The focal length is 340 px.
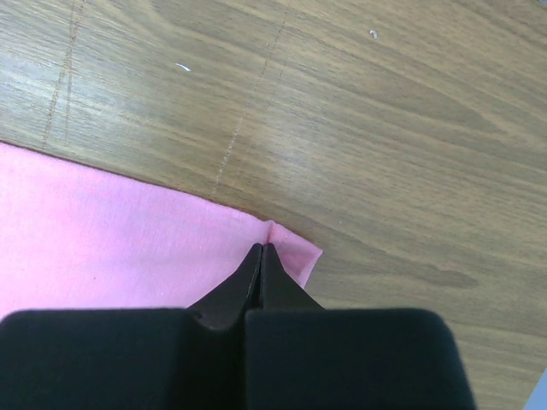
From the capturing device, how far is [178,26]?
0.128 metres

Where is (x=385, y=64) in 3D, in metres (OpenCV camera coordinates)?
(0.047, -0.061, 0.143)

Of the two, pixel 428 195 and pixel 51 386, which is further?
pixel 428 195

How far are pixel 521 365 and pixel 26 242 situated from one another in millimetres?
264

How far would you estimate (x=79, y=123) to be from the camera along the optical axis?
0.432 feet

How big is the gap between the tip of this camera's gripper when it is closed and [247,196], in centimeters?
2.5

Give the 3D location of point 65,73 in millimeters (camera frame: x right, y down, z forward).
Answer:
(-80, -51, 127)

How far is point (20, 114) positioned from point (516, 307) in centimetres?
25.3

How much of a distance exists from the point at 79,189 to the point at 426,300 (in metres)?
0.171

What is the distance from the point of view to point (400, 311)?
34 mm

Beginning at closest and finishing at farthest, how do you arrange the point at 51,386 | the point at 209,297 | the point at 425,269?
the point at 51,386 < the point at 209,297 < the point at 425,269

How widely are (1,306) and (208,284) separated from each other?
3.57 inches

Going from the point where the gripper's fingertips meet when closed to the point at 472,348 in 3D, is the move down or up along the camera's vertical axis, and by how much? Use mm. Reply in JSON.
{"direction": "down", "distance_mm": 59}

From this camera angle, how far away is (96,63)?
127 mm

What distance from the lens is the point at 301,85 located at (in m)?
0.140

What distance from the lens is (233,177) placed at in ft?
0.475

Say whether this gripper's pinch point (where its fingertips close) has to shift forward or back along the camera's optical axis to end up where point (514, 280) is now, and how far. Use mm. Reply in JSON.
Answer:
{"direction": "forward", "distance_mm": 29}

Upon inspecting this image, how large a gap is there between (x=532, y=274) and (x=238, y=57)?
0.609 ft

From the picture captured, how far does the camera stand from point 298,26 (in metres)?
0.134

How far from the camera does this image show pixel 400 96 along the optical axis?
14.7 centimetres

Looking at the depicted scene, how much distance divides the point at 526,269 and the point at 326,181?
12.2 centimetres

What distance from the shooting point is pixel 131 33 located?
127 millimetres

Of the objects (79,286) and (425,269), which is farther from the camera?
(425,269)

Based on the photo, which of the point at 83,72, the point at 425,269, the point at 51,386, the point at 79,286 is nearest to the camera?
the point at 51,386

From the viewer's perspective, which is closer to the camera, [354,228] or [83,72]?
[83,72]

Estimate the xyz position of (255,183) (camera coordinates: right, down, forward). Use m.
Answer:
(-0.009, -0.011, 0.147)

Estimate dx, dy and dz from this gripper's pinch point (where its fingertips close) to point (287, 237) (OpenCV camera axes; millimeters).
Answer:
(11, -6, 3)
